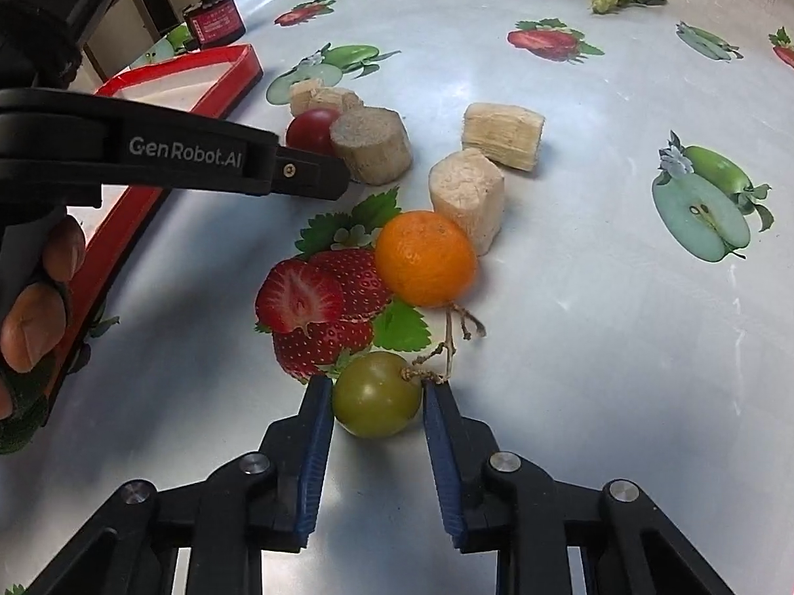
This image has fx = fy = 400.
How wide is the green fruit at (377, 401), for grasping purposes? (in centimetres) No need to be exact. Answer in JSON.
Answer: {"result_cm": 3}
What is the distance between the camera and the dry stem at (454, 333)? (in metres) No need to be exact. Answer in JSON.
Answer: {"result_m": 0.14}
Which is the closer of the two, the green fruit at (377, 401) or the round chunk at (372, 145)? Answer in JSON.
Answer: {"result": "green fruit"}
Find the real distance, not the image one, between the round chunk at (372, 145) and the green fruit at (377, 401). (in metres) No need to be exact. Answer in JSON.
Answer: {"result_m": 0.11}
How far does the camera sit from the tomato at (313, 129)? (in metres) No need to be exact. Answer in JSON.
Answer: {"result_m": 0.19}
